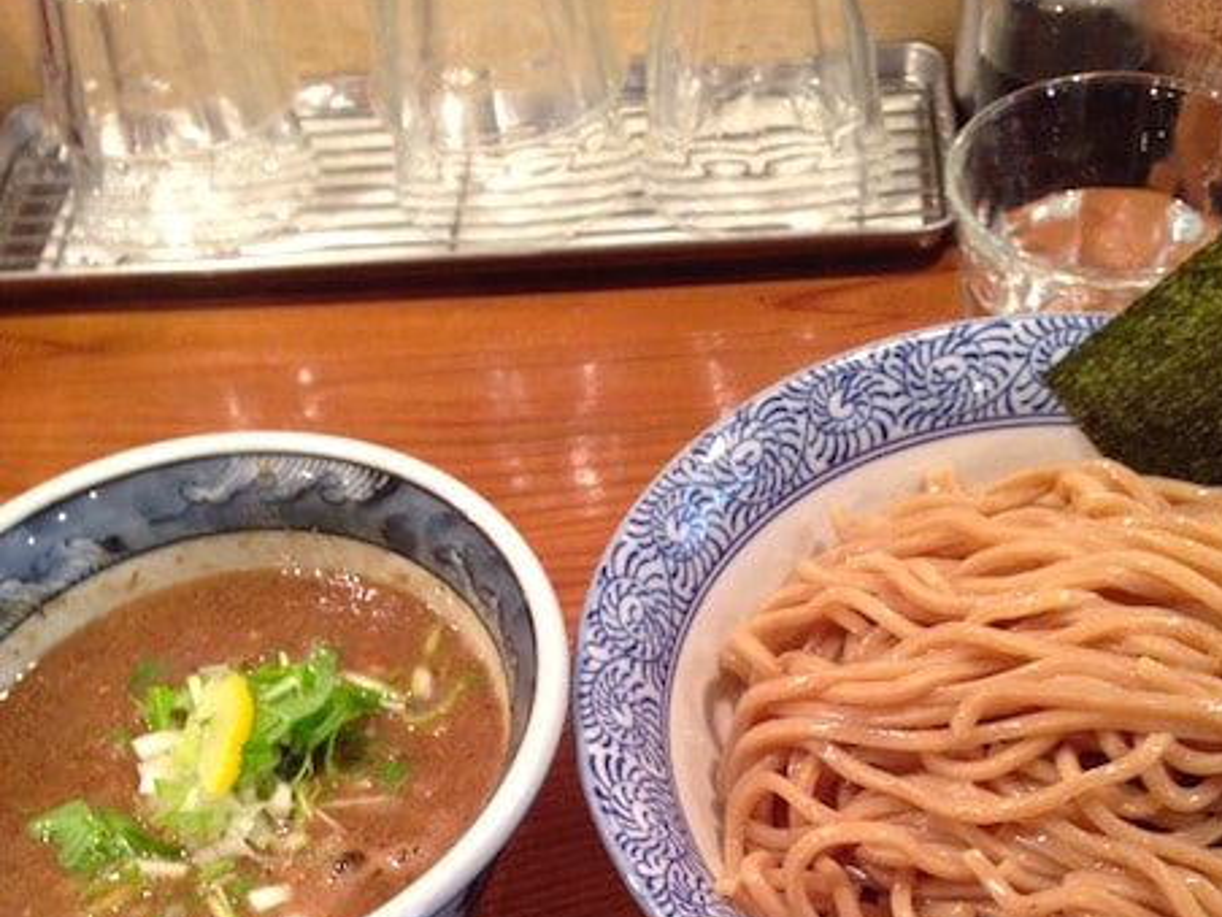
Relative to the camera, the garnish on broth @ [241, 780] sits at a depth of four hundred twenty-four millimetres.
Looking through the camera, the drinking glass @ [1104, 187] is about six hundred four millimetres away.
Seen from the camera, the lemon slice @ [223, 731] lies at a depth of four hundred twenty-five millimetres.
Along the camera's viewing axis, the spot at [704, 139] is six hundred fifty-eight millimetres out.
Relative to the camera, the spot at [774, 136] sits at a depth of six hundred fifty-nine millimetres.
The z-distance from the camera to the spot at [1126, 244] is five hundred ninety-nine millimetres.
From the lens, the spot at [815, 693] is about four hundred thirty-nine millimetres away.
